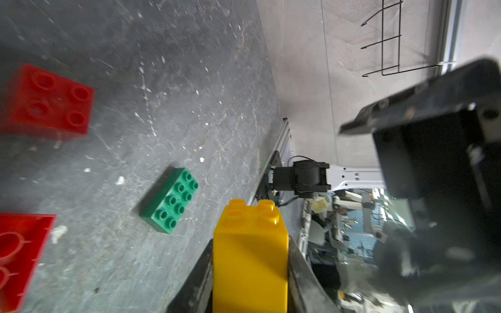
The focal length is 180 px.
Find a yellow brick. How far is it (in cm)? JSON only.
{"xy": [251, 236], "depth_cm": 7.4}
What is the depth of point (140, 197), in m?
0.182
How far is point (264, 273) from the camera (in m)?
0.075
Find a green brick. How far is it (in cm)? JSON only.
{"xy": [162, 212], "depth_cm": 18.2}
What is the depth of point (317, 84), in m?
0.639
